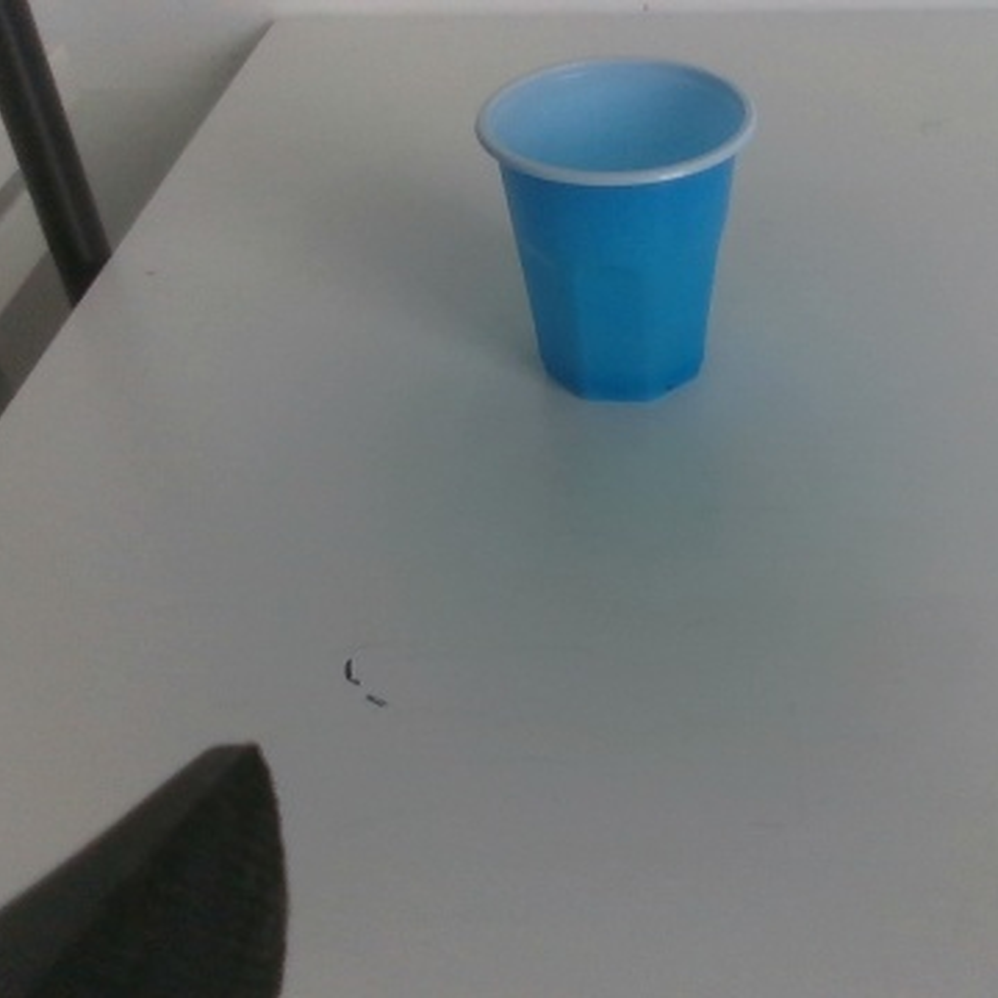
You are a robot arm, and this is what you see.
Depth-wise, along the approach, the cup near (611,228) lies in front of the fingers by 23.0 centimetres.
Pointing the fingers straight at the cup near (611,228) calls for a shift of 0.9 centimetres to the left and 2.1 centimetres up.
